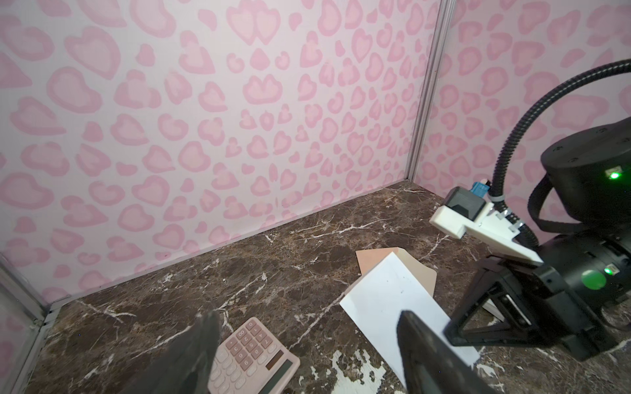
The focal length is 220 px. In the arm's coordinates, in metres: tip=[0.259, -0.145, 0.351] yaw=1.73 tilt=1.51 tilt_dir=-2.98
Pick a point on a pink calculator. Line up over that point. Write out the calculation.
Pink calculator: at (252, 351)
Going straight down, the gripper lands: below the image
Offset right in the image ≈ -0.100 m
Offset up in the image ≈ 0.152 m
Image right, in the arm's axes = (cos(yaw), sin(yaw)) = (cos(1.73), sin(1.73)) = (-0.159, 0.987)
Image up, in the arm's axes = (-sin(yaw), cos(yaw)) = (-0.987, -0.159)
Move = offset right × image right + offset up × image up = -0.100 × (-0.159, 0.987) + 0.152 × (-0.987, -0.159) = (-0.134, -0.123) m
Target = tip + move = (0.259, -0.145) + (-0.134, -0.123) = (0.125, -0.268) m
Distance to move = √((-0.134)² + (-0.123)²) = 0.182 m
Lined up to begin with (within 0.02 m)? 0.182 ≥ 0.02, so no
